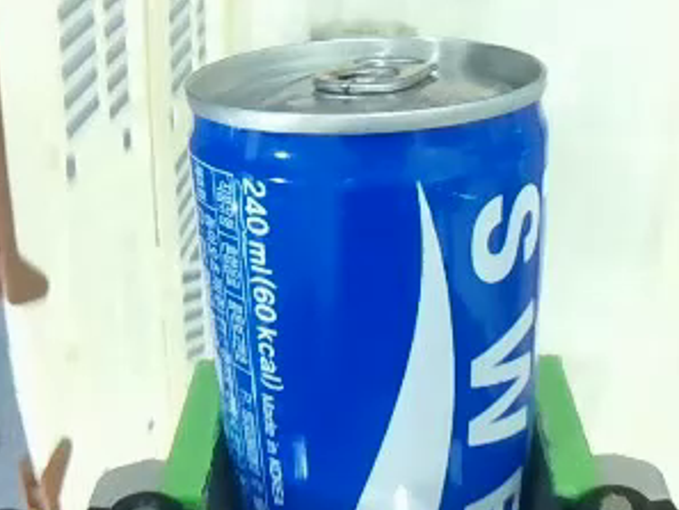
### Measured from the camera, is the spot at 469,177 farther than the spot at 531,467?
nope

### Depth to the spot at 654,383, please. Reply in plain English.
In this image, the depth of the spot at 654,383 is roughly 42.9 centimeters.

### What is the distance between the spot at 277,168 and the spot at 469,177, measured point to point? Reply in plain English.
The direct distance between the spot at 277,168 and the spot at 469,177 works out to 2.2 centimeters.

